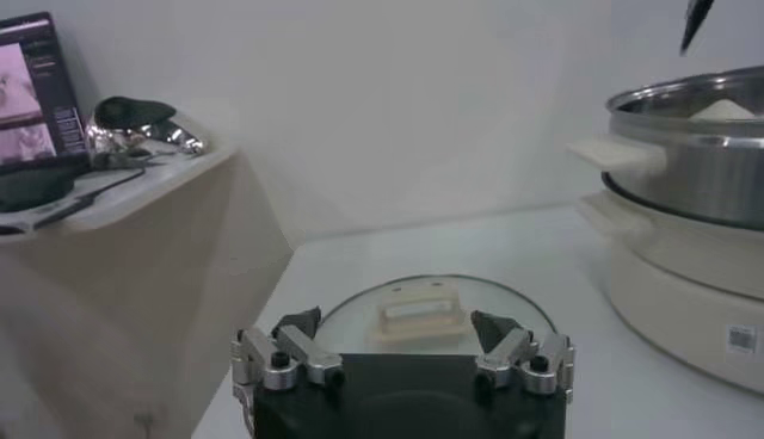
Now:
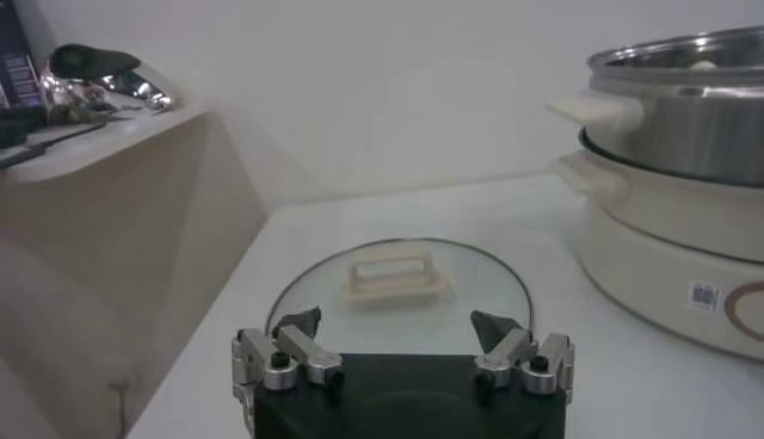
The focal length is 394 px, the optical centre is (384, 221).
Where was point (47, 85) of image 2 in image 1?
[91, 134]
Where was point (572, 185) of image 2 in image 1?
[597, 227]
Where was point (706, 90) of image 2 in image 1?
[726, 139]
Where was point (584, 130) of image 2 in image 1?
[606, 172]
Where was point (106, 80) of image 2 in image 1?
[145, 129]
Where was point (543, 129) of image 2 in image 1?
[563, 162]
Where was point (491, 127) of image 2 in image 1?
[511, 161]
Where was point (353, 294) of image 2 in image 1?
[383, 334]
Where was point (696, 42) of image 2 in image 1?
[714, 80]
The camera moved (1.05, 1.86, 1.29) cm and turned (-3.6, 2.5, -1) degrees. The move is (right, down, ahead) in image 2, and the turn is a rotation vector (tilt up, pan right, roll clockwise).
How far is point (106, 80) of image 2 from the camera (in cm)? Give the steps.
Match in image 1: (145, 129)
Lens distortion: small
Corrected for the turn = (145, 129) rotated by (3.6, -2.5, 1) degrees = (118, 95)
Disparity in y = 95 - 80 = 15 px
Pixels from centre = 95 - 221 = -126 px
Depth = (focal length * move down - pixels from centre * move ahead) / disparity = (394 * 1.86 - (-126) * 1.29) / 15 = (732.84 - (-162.54)) / 15 = 895.38 / 15 = 59.7 cm
